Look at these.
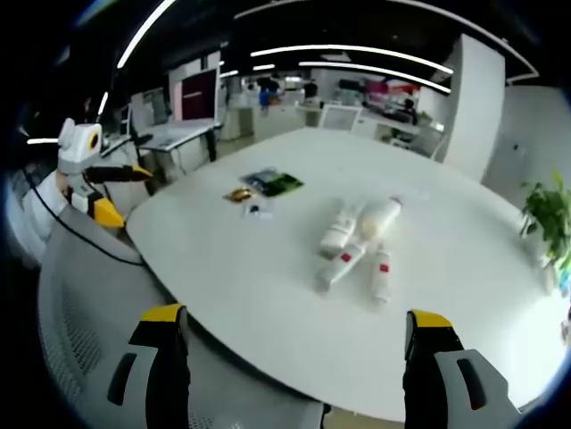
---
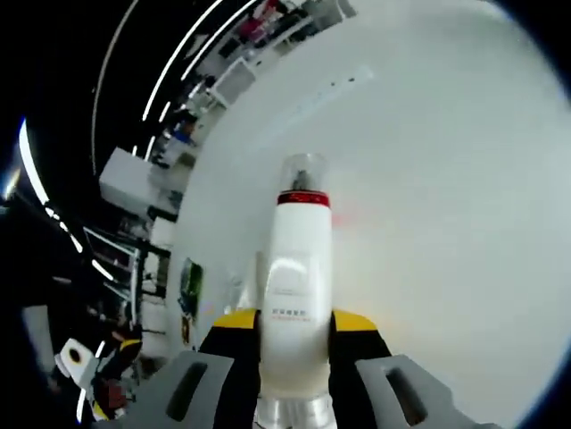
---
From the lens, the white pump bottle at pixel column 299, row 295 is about 88mm away.
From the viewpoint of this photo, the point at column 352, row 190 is 148mm away.
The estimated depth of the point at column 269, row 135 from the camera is 291mm.
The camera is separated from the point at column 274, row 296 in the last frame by 89mm.
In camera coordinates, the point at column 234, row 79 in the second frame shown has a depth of 1194mm.
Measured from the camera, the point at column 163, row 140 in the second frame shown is 3074mm away.
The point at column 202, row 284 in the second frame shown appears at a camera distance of 292mm.
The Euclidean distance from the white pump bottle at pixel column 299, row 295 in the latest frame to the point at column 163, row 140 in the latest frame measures 4577mm.
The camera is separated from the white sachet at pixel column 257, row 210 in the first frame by 404mm.
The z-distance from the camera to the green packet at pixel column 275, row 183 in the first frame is 502mm.
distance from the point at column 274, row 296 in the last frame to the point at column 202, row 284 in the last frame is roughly 266mm
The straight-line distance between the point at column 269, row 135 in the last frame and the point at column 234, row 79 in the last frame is 1481mm.
